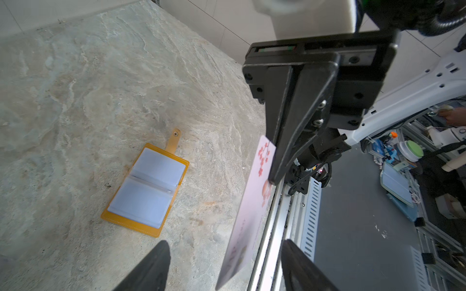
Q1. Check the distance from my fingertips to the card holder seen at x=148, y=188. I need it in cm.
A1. approx. 27.3 centimeters

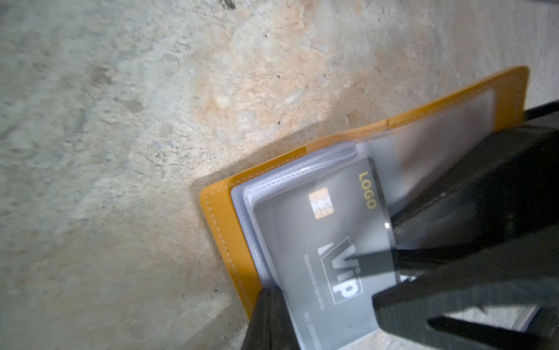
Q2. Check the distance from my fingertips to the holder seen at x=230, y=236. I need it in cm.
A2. approx. 3.6 centimeters

